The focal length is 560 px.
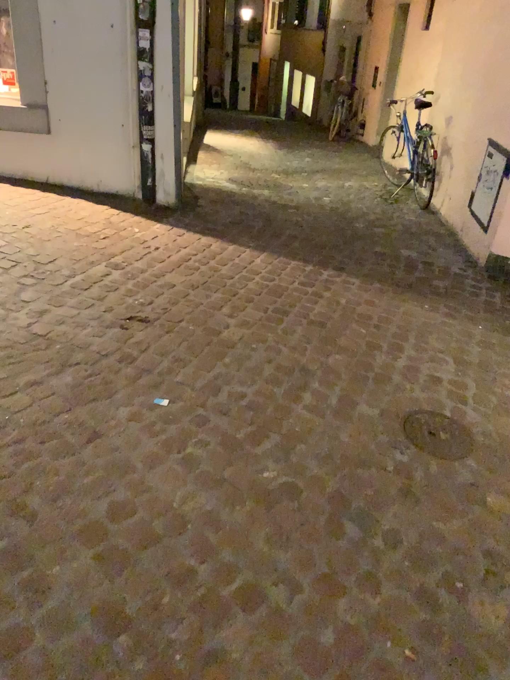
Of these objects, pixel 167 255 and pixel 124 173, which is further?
pixel 124 173

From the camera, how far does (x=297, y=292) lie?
3.26 metres

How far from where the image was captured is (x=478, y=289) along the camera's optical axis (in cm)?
358

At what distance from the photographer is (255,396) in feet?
7.66

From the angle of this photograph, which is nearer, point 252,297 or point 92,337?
point 92,337

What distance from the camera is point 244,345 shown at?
8.77ft

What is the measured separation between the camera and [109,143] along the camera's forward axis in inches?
165

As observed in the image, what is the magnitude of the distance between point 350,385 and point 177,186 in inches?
104

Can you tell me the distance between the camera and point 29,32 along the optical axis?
3.88 m

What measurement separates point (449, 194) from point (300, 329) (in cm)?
257

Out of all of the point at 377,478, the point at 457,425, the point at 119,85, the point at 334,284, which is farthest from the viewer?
the point at 119,85

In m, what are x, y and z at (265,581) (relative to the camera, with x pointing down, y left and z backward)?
(0.68, -0.03, -1.54)

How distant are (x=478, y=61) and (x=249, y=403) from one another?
3616 millimetres

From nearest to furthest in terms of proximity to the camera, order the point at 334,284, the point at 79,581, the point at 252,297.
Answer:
the point at 79,581
the point at 252,297
the point at 334,284

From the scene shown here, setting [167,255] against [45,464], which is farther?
[167,255]

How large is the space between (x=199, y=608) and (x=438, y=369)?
1.72 meters

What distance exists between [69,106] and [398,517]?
3652mm

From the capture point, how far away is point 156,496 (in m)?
1.75

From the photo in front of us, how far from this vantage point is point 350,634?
1.43 m

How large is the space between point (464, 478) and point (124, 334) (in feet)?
5.14

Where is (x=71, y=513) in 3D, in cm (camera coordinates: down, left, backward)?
(52, 53, -163)

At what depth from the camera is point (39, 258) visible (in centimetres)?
321

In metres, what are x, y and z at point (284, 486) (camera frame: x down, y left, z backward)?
(0.52, -0.10, -1.89)
